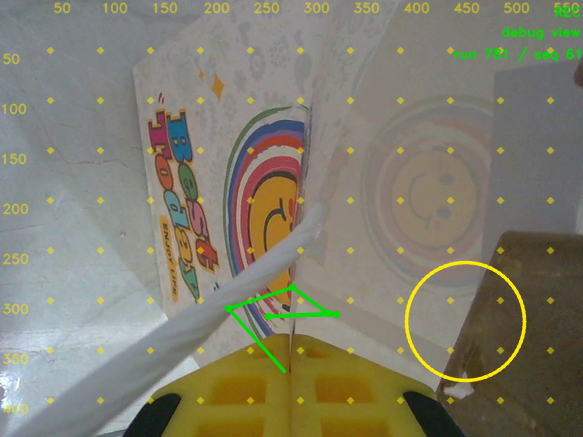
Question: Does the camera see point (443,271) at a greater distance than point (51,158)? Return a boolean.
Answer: false

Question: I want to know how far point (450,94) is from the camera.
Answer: 210 mm

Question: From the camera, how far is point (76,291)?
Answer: 282 mm

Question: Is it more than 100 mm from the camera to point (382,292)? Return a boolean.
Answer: true

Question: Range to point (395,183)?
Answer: 236 mm

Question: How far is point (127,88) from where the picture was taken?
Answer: 284 mm

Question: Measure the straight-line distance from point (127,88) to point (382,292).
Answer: 250 mm

